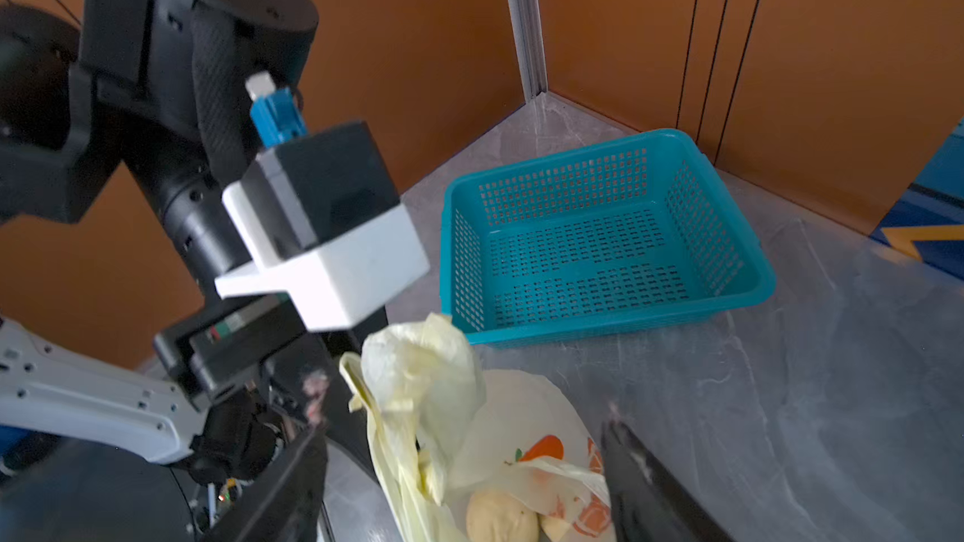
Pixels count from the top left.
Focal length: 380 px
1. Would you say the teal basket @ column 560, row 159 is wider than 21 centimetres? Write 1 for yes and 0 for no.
1
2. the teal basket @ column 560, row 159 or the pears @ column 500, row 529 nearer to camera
pears
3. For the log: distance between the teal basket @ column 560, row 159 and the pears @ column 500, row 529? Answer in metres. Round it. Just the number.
0.43
